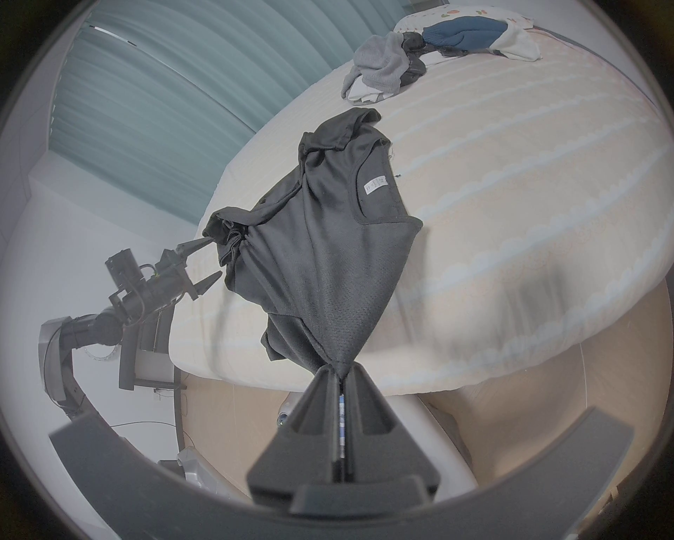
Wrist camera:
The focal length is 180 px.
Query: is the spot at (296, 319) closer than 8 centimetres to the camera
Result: No.
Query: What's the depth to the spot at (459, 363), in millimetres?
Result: Roughly 125 millimetres.
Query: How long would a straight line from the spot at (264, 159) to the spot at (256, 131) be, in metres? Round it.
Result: Best guess: 1.13 metres.
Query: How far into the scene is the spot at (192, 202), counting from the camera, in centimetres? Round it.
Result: Roughly 178 centimetres from the viewpoint.
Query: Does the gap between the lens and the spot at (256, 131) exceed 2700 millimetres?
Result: No.
